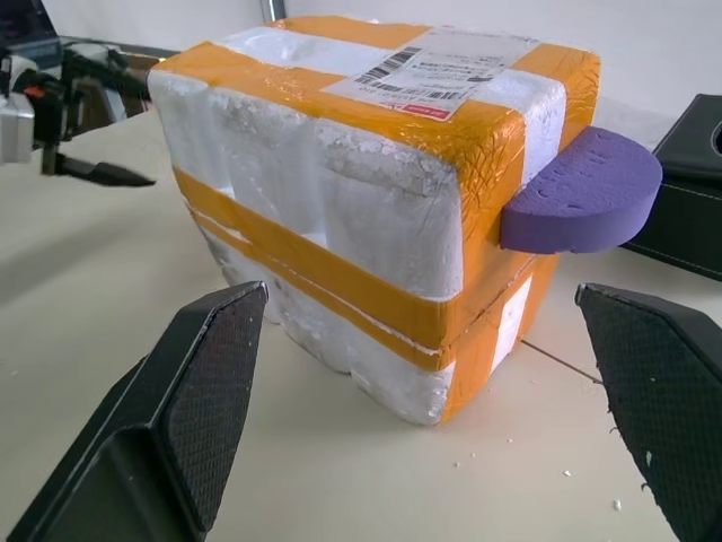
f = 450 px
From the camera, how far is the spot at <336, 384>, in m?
0.329 m.

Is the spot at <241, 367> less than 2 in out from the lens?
no

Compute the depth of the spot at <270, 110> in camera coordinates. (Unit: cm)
19.7 cm, roughly.

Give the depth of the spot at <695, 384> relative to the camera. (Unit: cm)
6.6 cm.

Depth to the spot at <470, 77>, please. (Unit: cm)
Depth: 19.4 cm.

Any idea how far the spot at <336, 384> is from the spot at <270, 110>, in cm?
They're about 20.5 cm apart.

